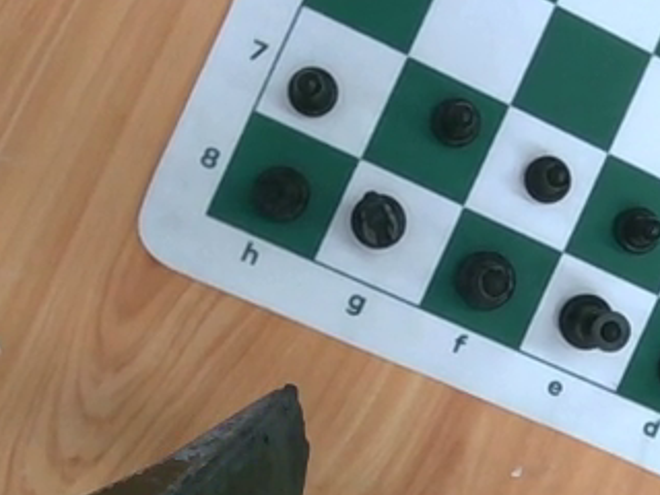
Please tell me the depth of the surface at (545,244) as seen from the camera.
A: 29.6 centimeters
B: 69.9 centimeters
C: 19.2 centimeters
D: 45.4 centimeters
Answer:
A
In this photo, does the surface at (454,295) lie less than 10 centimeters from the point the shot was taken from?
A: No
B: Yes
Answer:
A
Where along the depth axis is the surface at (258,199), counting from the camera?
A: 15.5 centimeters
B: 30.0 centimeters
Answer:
B
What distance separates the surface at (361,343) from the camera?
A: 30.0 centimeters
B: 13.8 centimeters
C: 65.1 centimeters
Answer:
A
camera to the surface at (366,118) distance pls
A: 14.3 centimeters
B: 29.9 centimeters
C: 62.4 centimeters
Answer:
B
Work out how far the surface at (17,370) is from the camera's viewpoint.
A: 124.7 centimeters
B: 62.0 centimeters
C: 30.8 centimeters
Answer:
C
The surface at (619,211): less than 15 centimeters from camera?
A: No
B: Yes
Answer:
A
